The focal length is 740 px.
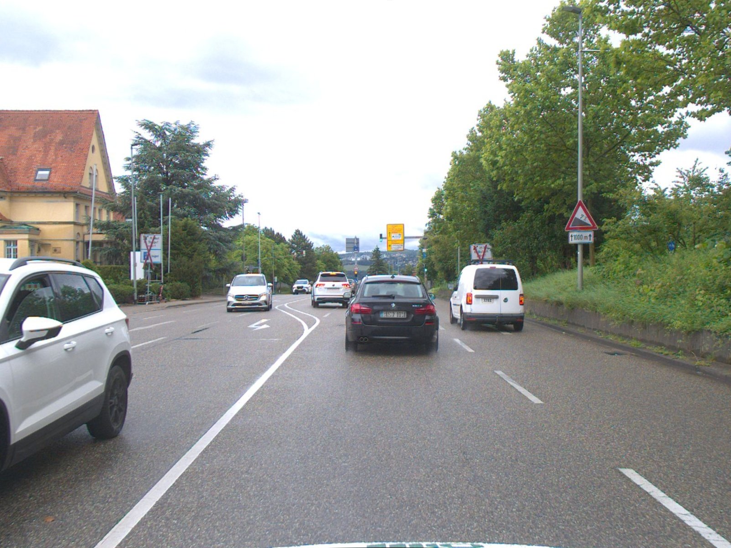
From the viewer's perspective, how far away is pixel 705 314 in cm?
1298

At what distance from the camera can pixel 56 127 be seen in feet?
230

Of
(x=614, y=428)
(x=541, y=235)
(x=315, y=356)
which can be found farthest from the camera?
(x=541, y=235)

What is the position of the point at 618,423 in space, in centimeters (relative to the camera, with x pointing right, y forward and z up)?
(263, 759, -148)

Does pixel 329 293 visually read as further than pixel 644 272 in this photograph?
Yes

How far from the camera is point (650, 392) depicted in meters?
9.81

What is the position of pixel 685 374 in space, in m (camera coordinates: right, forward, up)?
(5.04, 11.50, -1.52)

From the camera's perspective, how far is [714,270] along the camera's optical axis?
13392mm

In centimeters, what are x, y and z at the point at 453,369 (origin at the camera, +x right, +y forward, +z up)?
(143, 1201, -148)

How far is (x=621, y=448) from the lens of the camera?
6471mm

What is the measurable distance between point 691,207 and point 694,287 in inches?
307

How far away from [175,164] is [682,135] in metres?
47.8

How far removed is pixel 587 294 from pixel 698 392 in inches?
401

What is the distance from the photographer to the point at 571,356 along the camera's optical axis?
46.0 ft

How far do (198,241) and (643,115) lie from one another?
37404 millimetres

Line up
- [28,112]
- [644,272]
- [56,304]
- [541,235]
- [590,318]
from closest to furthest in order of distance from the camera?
[56,304] < [644,272] < [590,318] < [541,235] < [28,112]

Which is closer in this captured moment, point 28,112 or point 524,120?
point 524,120

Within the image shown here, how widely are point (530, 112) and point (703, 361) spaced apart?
15.0 metres

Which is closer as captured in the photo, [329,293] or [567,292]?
[567,292]

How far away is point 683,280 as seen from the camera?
46.7 ft

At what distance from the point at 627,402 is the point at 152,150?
60788 mm

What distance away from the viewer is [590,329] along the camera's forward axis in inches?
775

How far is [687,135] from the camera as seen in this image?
2681cm
